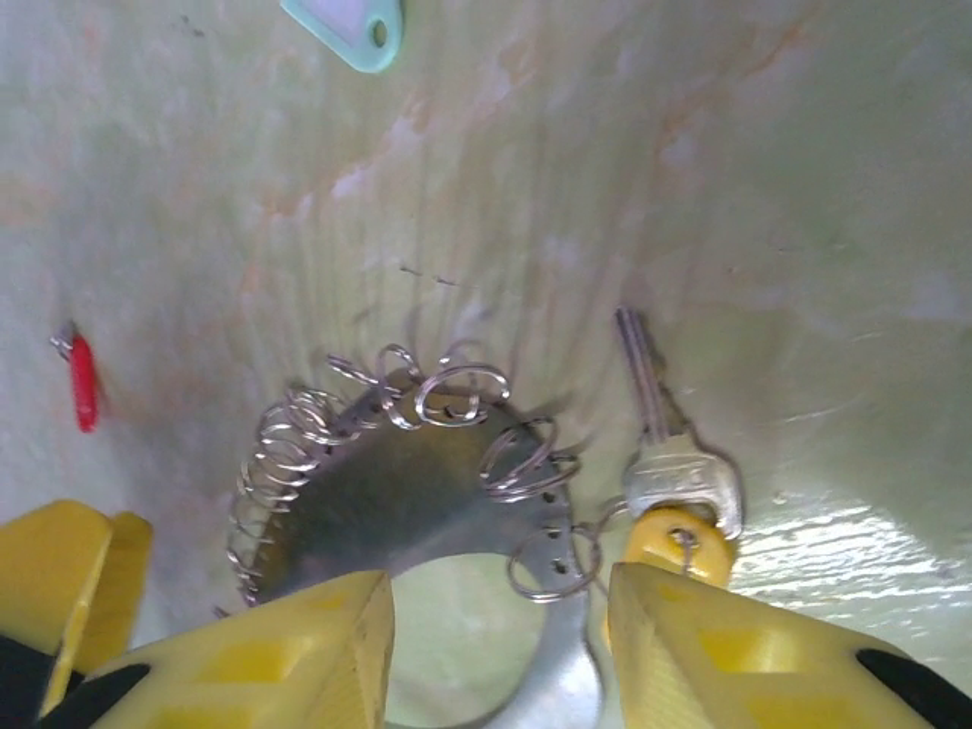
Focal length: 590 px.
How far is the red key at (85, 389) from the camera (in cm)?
30.9
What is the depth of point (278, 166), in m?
0.18
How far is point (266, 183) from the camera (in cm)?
18.5
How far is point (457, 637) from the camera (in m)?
0.18
